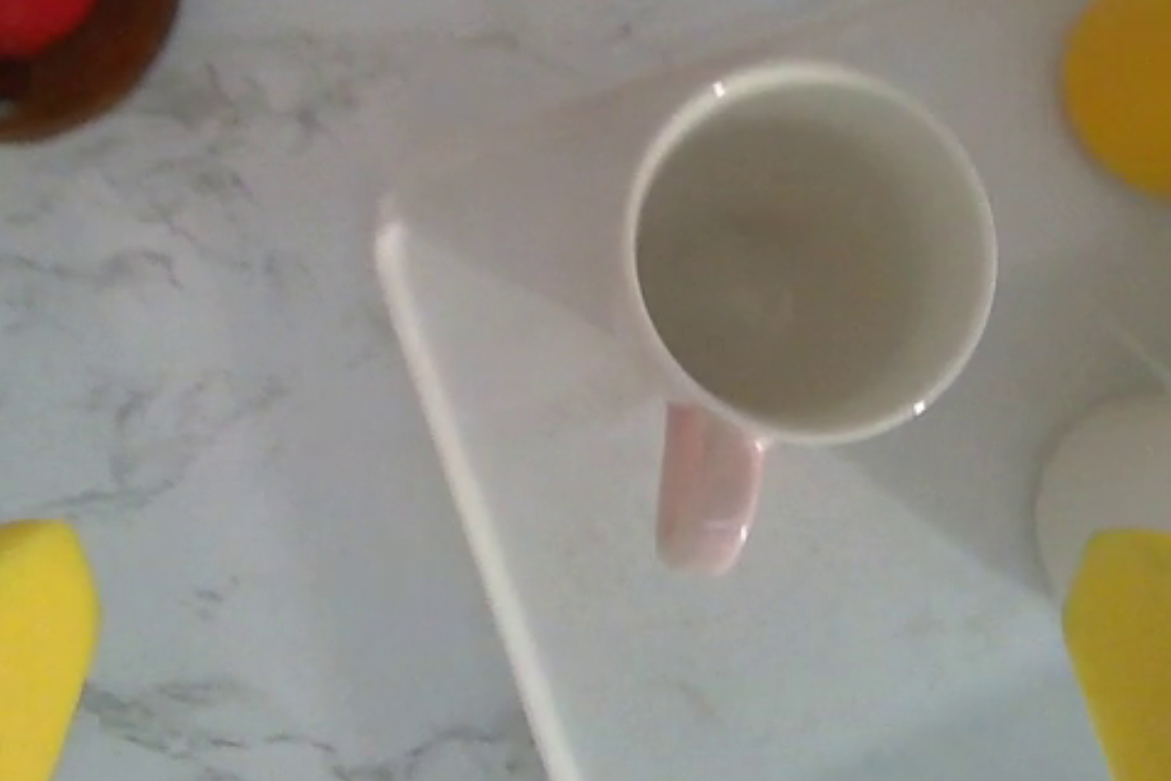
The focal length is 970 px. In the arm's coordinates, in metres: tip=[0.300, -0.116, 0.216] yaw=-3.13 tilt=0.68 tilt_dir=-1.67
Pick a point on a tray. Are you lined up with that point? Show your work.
Tray: pixel (502, 502)
Going straight down, the gripper lands at: (524, 482)
Gap right in the picture ~ -0.007 m
Gap up in the picture ~ -0.007 m
Picture right, in the arm's axes = (cos(yaw), sin(yaw)) = (cos(-3.13), sin(-3.13)) = (-1.000, -0.012)
Picture up, in the arm's axes = (-sin(yaw), cos(yaw)) = (0.012, -1.000)
Move = gap right * picture right + gap up * picture up = -0.007 * (-1.000, -0.012) + (-0.007) * (0.012, -1.000) = (0.007, 0.007) m
Goal = tip + move = (0.300, -0.116) + (0.007, 0.007) = (0.307, -0.109) m
Distance to move = sqrt(0.007**2 + 0.007**2) = 0.010 m
Lined up (within 0.02 m)? 0.010 < 0.02, so yes
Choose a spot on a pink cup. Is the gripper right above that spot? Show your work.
Pink cup: pixel (816, 250)
Going straight down, the gripper lands at: (524, 482)
Gap right in the picture ~ 0.082 m
Gap up in the picture ~ 0.066 m
Picture right, in the arm's axes = (cos(yaw), sin(yaw)) = (cos(-3.13), sin(-3.13)) = (-1.000, -0.012)
Picture up, in the arm's axes = (-sin(yaw), cos(yaw)) = (0.012, -1.000)
Move = gap right * picture right + gap up * picture up = 0.082 * (-1.000, -0.012) + 0.066 * (0.012, -1.000) = (-0.081, -0.067) m
Goal = tip + move = (0.300, -0.116) + (-0.081, -0.067) = (0.219, -0.183) m
Distance to move = sqrt((-0.081)**2 + (-0.067)**2) = 0.105 m
Lined up (within 0.02 m)? 0.105 >= 0.02, so no
